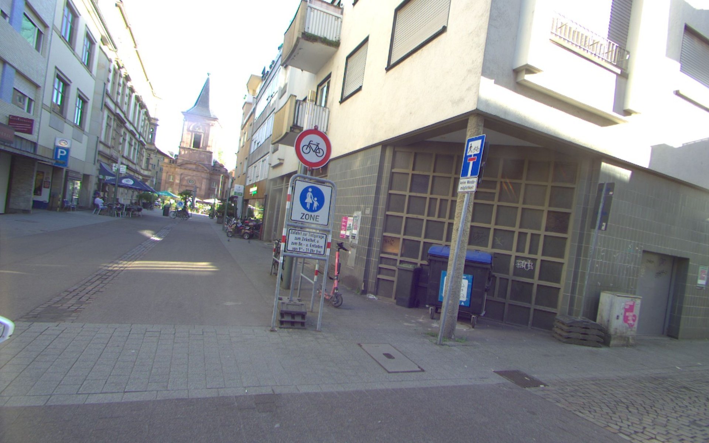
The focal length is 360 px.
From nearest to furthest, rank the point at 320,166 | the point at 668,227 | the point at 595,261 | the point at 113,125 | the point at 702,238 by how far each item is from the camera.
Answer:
the point at 320,166, the point at 595,261, the point at 668,227, the point at 702,238, the point at 113,125

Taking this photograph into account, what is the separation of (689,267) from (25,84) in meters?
25.0

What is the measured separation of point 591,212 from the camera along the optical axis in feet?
24.1

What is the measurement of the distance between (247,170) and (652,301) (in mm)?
30689

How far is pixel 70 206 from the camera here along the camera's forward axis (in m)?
21.8

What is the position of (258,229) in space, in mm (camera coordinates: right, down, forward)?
(-7091, -157, 26551)

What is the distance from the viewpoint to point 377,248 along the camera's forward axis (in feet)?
29.2

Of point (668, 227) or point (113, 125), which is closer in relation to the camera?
point (668, 227)

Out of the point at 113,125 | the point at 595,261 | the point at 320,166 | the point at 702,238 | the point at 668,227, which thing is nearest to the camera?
the point at 320,166

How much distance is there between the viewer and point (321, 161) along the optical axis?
18.7 ft

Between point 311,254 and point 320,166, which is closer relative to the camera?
point 311,254

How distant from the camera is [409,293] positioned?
26.4 ft

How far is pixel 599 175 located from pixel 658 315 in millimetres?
4395

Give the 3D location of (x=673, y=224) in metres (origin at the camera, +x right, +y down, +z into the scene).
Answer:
(7.33, -0.15, 8.41)

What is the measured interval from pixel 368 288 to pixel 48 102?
20232 millimetres

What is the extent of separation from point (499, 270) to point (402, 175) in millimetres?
3036

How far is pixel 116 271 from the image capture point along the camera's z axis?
783cm

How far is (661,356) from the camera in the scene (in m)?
7.04

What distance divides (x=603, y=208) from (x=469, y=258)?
264cm

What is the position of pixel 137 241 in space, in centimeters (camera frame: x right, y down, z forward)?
(-845, 40, 1406)

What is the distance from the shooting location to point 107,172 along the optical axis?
29659 mm

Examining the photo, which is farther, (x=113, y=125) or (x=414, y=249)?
(x=113, y=125)

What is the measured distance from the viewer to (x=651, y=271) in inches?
342
